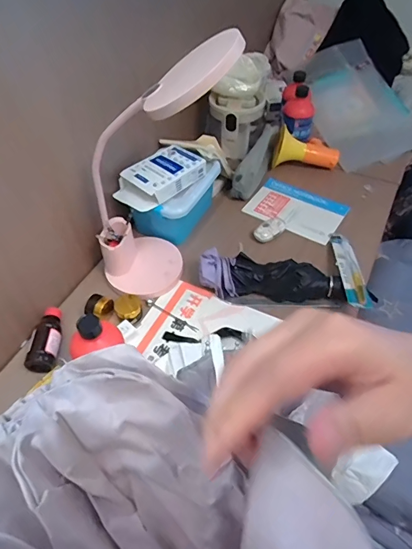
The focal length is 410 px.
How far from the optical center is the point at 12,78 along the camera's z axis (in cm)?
51.4

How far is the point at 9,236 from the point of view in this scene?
598 mm

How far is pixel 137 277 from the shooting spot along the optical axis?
754 millimetres

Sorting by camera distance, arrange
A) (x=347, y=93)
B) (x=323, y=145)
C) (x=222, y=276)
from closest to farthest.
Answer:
1. (x=222, y=276)
2. (x=323, y=145)
3. (x=347, y=93)

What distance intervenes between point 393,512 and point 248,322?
40.4 centimetres

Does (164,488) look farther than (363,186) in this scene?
No

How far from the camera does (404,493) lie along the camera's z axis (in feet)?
2.180

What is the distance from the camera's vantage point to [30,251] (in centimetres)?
64.8

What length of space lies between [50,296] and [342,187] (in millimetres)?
689

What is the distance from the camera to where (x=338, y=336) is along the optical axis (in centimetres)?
17.9

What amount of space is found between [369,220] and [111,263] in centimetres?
60.9

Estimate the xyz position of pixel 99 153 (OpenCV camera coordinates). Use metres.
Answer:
(-0.157, -0.178, 0.601)

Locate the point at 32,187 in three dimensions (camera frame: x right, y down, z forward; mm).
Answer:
(-259, -129, 610)

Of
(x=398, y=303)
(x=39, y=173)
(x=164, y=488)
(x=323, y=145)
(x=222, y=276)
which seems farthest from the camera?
(x=323, y=145)

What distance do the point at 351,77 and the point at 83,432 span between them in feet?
3.829

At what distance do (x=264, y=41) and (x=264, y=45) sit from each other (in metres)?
0.012

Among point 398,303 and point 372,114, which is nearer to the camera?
point 398,303

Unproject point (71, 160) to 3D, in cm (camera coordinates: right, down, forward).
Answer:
(-21.8, -18.5, 66.2)

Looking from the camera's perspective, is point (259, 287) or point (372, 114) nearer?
point (259, 287)

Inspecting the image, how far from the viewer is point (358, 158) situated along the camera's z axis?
4.012 feet

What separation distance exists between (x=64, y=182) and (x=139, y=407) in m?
0.535

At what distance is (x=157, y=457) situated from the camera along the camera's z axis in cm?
21.6

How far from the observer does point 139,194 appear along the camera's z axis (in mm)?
758
